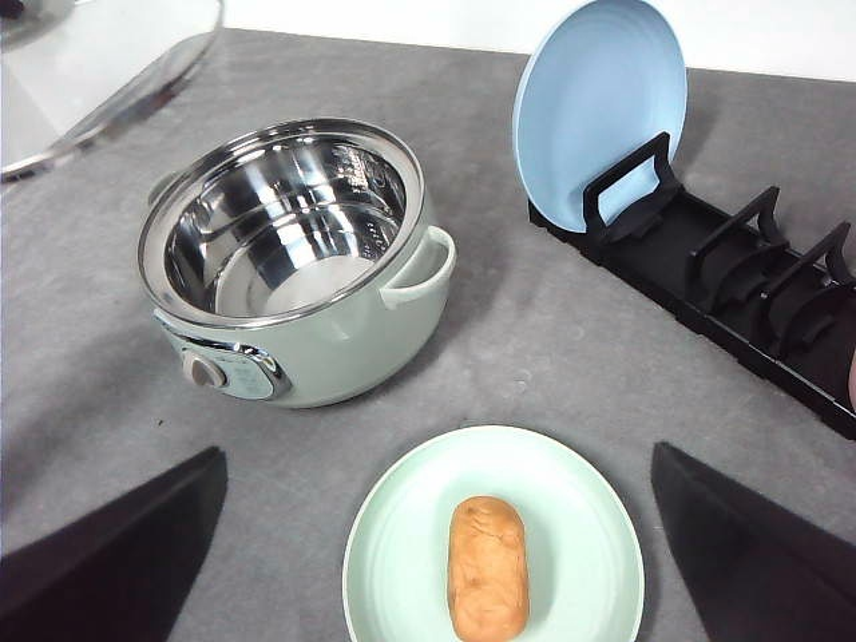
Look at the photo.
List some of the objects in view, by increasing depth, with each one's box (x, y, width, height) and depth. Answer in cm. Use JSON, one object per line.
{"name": "brown bread roll", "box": [448, 496, 82, 146], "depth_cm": 36.5}
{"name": "light green plate", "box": [342, 427, 301, 215], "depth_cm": 41.1}
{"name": "black dish rack", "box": [530, 132, 326, 308], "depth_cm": 47.8}
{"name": "light blue plate", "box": [512, 0, 175, 233], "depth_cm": 54.9}
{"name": "light green electric pot", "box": [138, 119, 318, 288], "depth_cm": 59.5}

